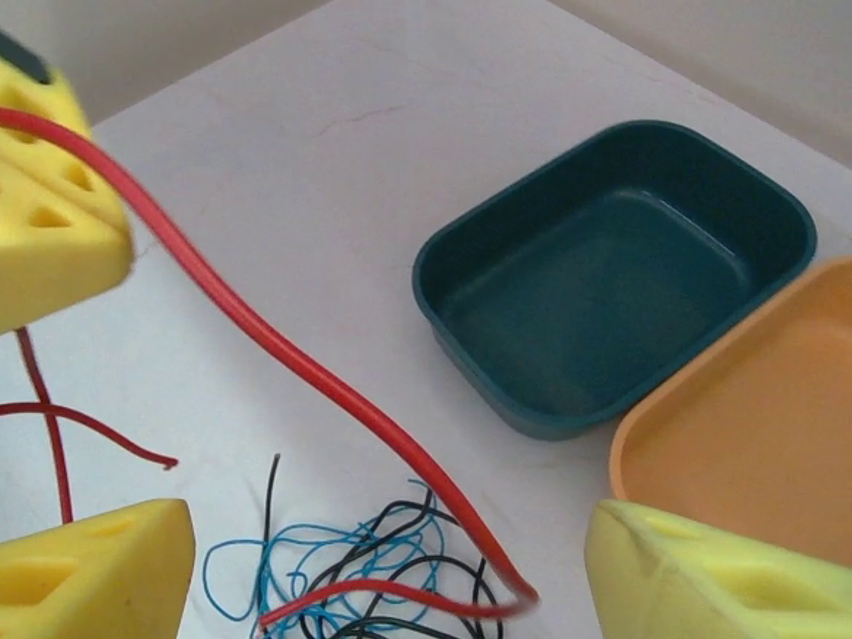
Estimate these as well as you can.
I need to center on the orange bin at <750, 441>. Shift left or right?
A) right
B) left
A
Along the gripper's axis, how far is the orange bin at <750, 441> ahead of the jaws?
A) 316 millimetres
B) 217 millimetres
B
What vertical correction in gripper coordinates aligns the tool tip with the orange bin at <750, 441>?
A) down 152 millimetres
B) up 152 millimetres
A
